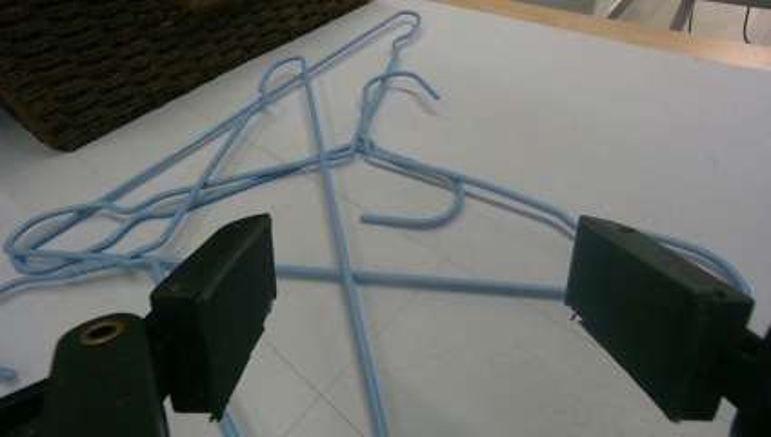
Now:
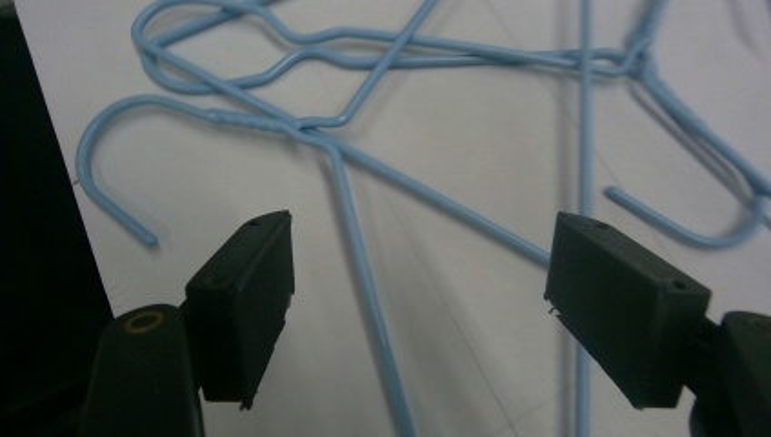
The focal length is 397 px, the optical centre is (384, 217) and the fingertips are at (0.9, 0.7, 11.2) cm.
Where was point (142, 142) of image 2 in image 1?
[9, 314]
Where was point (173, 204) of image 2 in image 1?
[33, 345]
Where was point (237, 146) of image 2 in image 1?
[87, 289]
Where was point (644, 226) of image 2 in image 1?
[393, 230]
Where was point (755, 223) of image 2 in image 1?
[461, 197]
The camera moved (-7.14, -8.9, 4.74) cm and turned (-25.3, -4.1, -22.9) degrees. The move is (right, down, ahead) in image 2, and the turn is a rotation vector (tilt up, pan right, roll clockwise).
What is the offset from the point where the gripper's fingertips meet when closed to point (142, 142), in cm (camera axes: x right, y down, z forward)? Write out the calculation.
Same point in image 1: (9, 314)
Lens distortion: small
With the camera's turn undone = (9, 314) rotated by (25.3, 4.1, 22.9) degrees = (62, -11)
Disparity in y = -11 - 142 = -153 px
Pixels from centre = -11 - 217 = -228 px
Depth = (focal length × move down - pixels from centre × move ahead) / disparity = (397 × (-8.9) - (-228) × 4.74) / (-153) = (-3533.3 - (-1080.72)) / (-153) = -2452.58 / (-153) = 16.0 cm
Right of the camera = (x - centre x) × depth / focal length = (142 - 384) × 16.0 / 397 = -9.8 cm
Down from the camera = (y - centre y) × depth / focal length = (142 - 217) × 16.0 / 397 = -3.0 cm
Offset = (right, down, depth) - fingertips = (-9.8, -3.0, 16.0) - (0.9, 0.7, 11.2) = (-10.7, -3.7, 4.8) cm
Between the fingers? no
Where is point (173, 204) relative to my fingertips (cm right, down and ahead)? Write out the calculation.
Same point in image 1: (33, 345)
Lens distortion: small
With the camera's turn undone = (33, 345) rotated by (25.3, 4.1, 22.9) degrees = (83, 31)
Disparity in y = 31 - 204 = -173 px
Pixels from centre = 31 - 217 = -186 px
Depth = (focal length × move down - pixels from centre × move ahead) / disparity = (397 × (-8.9) - (-186) × 4.74) / (-173) = (-3533.3 - (-881.64)) / (-173) = -2651.66 / (-173) = 15.3 cm
Right of the camera = (x - centre x) × depth / focal length = (173 - 384) × 15.3 / 397 = -8.1 cm
Down from the camera = (y - centre y) × depth / focal length = (204 - 217) × 15.3 / 397 = -0.5 cm
Offset = (right, down, depth) - fingertips = (-8.1, -0.5, 15.3) - (0.9, 0.7, 11.2) = (-9.0, -1.2, 4.1) cm
Between the fingers? no
